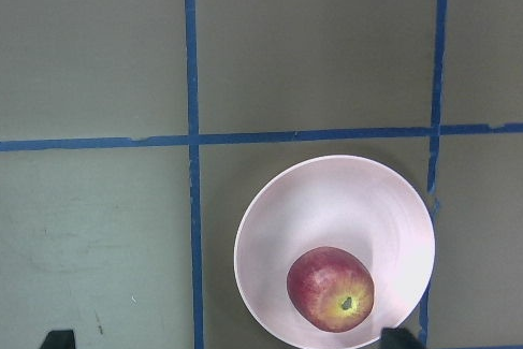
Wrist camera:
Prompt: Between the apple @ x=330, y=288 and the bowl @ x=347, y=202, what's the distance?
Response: 102 mm

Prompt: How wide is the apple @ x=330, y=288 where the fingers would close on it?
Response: 79 mm

